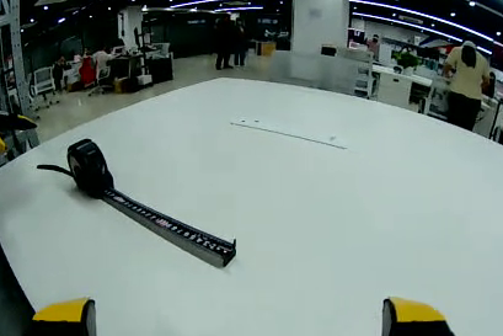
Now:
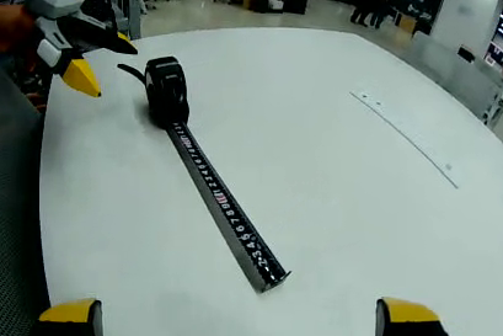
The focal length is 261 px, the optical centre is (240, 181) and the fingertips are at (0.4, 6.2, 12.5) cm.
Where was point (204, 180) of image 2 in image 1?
[145, 217]
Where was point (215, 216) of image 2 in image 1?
[165, 236]
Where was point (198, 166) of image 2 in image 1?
[136, 211]
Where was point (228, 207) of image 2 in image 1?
[171, 225]
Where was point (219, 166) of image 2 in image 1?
[151, 207]
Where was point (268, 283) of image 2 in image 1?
[224, 257]
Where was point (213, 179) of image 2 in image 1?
[151, 213]
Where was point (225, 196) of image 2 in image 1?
[165, 220]
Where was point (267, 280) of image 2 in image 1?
[223, 255]
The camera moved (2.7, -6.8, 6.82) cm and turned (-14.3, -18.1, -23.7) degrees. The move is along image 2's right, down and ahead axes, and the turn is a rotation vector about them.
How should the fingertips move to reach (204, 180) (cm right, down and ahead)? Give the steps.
Match in image 1: (145, 217)
Lens distortion: small
Without the rotation = (145, 217) rotated by (14.3, 18.1, 23.7) degrees = (236, 130)
Parallax in y = 130 − 180 = -50 px
Pixels from centre = 130 − 181 = -51 px
Depth = (focal length × move down − pixels from centre × move ahead) ÷ parallax = (261 × (-6.8) − (-51) × 6.82) ÷ (-50) = (-1774.8 − (-347.82)) ÷ (-50) = -1426.98 ÷ (-50) = 28.5 cm
Right of the camera = (x − centre x) × depth ÷ focal length = (204 − 240) × 28.5 ÷ 261 = -3.9 cm
Down from the camera = (y − centre y) × depth ÷ focal length = (180 − 181) × 28.5 ÷ 261 = -0.1 cm
Offset = (right, down, depth) − fingertips = (-3.9, -0.1, 28.5) − (0.4, 6.2, 12.5) = (-4.3, -6.3, 16.0) cm
If I closed now, would that point be between the fingertips? no
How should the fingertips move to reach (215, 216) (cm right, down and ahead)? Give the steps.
Match in image 1: (165, 236)
Lens distortion: small
Without the rotation = (165, 236) rotated by (14.3, 18.1, 23.7) degrees = (246, 154)
Parallax in y = 154 − 216 = -62 px
Pixels from centre = 154 − 181 = -27 px
Depth = (focal length × move down − pixels from centre × move ahead) ÷ parallax = (261 × (-6.8) − (-27) × 6.82) ÷ (-62) = (-1774.8 − (-184.14)) ÷ (-62) = -1590.66 ÷ (-62) = 25.7 cm
Right of the camera = (x − centre x) × depth ÷ focal length = (215 − 240) × 25.7 ÷ 261 = -2.5 cm
Down from the camera = (y − centre y) × depth ÷ focal length = (216 − 181) × 25.7 ÷ 261 = 3.4 cm
Offset = (right, down, depth) − fingertips = (-2.5, 3.4, 25.7) − (0.4, 6.2, 12.5) = (-2.9, -2.8, 13.2) cm
If I closed now, would that point be between the fingertips? no
